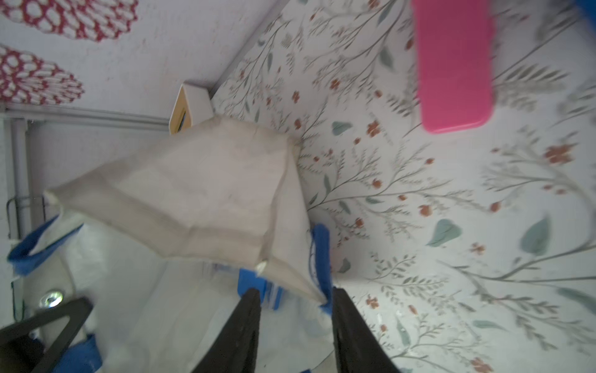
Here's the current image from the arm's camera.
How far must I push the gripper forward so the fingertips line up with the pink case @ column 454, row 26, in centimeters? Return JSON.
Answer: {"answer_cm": 15.1}
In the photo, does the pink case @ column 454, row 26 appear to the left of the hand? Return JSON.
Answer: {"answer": false}
